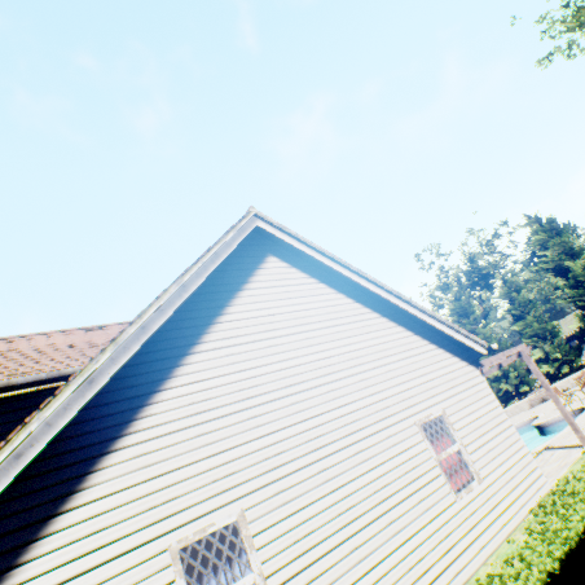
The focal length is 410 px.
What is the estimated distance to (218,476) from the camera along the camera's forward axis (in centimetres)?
626

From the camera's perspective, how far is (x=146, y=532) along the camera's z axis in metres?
5.55

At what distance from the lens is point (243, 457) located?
21.6ft

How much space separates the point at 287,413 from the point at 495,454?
5140mm

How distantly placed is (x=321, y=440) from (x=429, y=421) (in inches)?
125

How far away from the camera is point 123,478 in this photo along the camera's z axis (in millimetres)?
5752

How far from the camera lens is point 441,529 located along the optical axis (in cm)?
745

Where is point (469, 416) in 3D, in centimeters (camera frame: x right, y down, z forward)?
(410, 280, 941)

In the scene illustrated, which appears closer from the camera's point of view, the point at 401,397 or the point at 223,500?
the point at 223,500

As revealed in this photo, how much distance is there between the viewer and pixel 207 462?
630 cm

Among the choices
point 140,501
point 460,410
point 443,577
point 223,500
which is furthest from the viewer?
point 460,410

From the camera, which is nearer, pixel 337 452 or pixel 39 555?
pixel 39 555

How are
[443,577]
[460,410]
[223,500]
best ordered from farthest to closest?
1. [460,410]
2. [443,577]
3. [223,500]

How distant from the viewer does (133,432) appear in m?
6.09

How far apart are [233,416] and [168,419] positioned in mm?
977

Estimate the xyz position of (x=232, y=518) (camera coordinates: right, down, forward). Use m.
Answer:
(-0.76, 3.02, 6.05)

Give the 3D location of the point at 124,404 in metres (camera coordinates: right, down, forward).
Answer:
(-2.27, 1.51, 6.23)

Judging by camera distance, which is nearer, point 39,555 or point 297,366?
point 39,555

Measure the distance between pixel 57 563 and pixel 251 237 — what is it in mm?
6131

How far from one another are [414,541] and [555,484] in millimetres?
4591

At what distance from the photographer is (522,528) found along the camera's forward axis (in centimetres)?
802

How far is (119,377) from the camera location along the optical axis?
6.40 m

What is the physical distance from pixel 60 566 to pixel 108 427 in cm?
148
